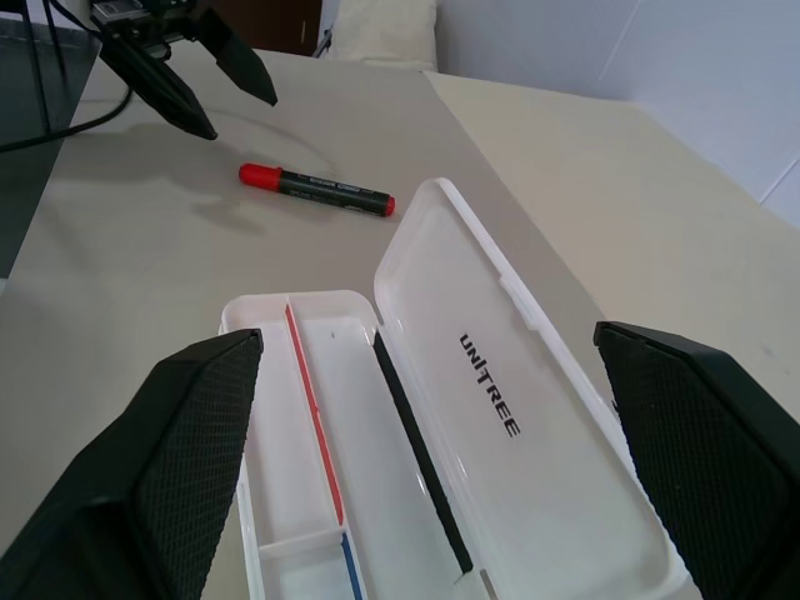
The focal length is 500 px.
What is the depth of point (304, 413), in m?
0.25
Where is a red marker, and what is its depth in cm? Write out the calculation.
Location: (315, 188)
Opposite edges: (239, 171), (394, 208)
Size in pixels = sqrt((394 - 239)**2 + (208 - 171)**2) = 159 px
Real size ~ 12.0 cm
Distance = focal length * real size / size in pixels = 500 * 12.0 / 159 = 37.7 cm
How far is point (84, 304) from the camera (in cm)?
26.1
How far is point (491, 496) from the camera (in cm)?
20.6
